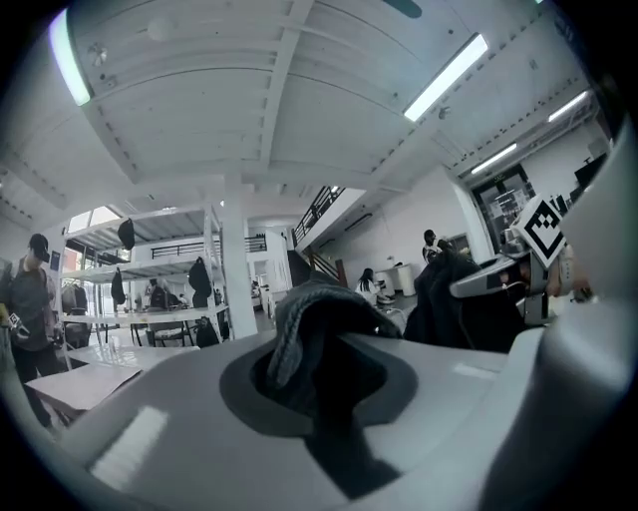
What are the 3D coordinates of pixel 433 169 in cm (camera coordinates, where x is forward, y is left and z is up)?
(259.1, -264.5, 186.4)

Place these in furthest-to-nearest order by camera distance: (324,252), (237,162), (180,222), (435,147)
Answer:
(324,252) > (435,147) > (237,162) > (180,222)

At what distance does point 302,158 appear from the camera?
2063 millimetres

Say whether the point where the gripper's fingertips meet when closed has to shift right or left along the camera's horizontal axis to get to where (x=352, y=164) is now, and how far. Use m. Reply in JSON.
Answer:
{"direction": "right", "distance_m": 0.650}

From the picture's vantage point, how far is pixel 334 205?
13.519ft

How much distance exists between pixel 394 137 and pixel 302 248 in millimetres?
5857

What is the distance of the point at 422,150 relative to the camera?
2.091m

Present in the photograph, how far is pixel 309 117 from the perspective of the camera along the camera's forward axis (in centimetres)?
141.0

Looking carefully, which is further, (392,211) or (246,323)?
(392,211)

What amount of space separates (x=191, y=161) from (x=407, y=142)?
3.187 metres

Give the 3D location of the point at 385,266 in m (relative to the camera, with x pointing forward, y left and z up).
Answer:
(4.203, -2.089, -0.436)

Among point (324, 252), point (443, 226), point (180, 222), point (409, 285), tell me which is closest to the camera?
point (180, 222)

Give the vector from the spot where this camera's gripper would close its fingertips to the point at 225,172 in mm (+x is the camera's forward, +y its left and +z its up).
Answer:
(1546, 1171, 1101)

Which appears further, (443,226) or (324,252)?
(324,252)

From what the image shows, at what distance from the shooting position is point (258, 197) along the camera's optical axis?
701.9cm

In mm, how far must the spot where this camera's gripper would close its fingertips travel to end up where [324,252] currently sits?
7189

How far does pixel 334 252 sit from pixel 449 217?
14.932 feet

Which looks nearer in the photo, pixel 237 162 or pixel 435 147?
pixel 237 162

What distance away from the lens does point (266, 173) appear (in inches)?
74.79

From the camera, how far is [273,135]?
1563 mm

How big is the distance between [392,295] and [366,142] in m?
3.461

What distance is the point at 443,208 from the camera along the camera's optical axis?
2.571 meters

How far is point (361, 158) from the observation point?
225.2 centimetres

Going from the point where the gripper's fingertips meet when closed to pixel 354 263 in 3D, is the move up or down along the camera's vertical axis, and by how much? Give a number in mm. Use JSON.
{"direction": "down", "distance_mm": 377}

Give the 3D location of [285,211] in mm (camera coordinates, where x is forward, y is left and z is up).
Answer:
(7819, 1576, 2218)

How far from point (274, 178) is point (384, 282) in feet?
11.596

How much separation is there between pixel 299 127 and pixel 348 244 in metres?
4.507
